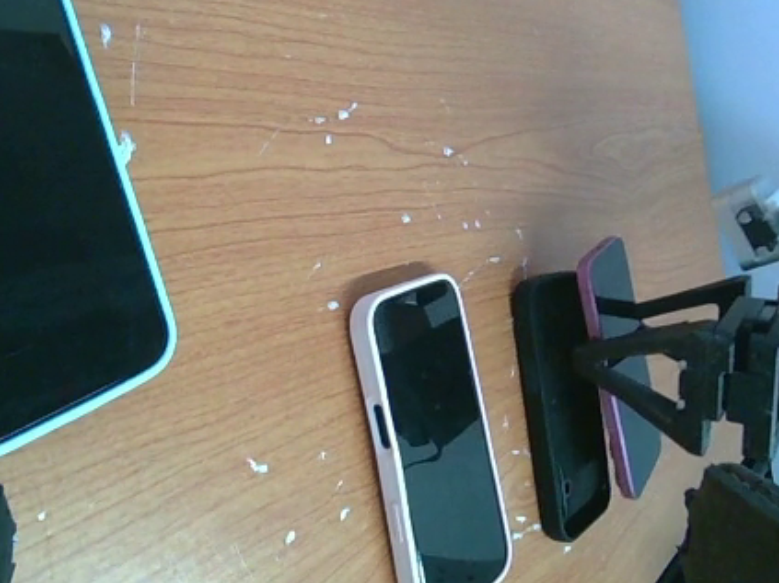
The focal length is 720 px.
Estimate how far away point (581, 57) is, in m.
0.531
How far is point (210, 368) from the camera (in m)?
0.250
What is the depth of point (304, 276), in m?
0.290
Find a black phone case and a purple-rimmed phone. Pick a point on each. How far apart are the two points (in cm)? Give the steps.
Black phone case: at (569, 460), depth ≈ 41.1 cm
Purple-rimmed phone: at (603, 273), depth ≈ 42.5 cm
Difference in the image plane ≈ 11.0 cm
Depth difference = 42.5 − 41.1 = 1.4 cm
Total distance = √(difference in the image plane² + depth difference²) = √(11.0² + 1.4²) = 11.1 cm
